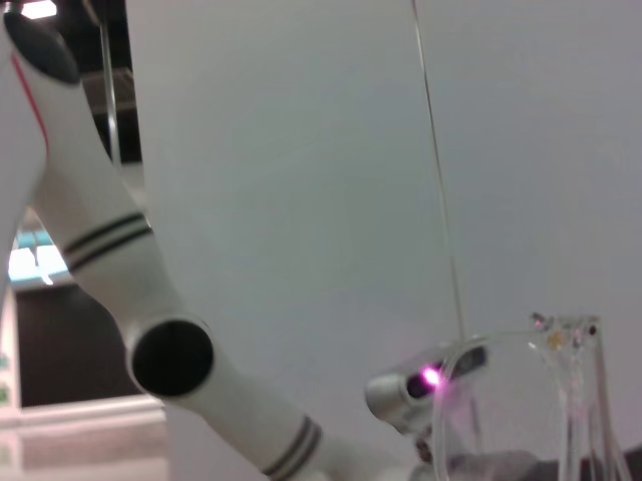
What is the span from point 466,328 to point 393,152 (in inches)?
8.92

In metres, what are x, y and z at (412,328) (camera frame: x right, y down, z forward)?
(0.101, 0.103, 0.724)

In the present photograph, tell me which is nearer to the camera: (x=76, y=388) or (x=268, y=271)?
(x=268, y=271)

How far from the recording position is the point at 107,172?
502mm

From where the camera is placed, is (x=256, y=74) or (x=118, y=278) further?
(x=256, y=74)

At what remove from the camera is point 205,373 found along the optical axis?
19.52 inches

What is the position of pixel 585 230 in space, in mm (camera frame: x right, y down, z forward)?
(300, -13, 714)

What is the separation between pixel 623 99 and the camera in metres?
0.714

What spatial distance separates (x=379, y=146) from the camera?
73.5 cm

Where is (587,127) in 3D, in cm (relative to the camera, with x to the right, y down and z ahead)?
(30.3, -13.4, 71.6)

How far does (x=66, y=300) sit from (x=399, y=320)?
3.811m

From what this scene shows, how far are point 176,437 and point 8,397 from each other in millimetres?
3911

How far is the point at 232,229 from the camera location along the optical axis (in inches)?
29.64

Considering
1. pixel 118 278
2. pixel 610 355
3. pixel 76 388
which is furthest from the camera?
pixel 76 388

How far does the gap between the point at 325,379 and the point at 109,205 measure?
0.352m

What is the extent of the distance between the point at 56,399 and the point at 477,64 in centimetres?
404.3

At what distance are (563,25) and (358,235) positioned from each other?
344 millimetres

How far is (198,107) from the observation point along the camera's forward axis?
0.774 m

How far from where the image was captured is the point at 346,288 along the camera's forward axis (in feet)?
2.402

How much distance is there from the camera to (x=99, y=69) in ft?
11.468

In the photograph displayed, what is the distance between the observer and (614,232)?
713 millimetres

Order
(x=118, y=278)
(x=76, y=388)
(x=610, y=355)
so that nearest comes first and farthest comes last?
(x=118, y=278) < (x=610, y=355) < (x=76, y=388)
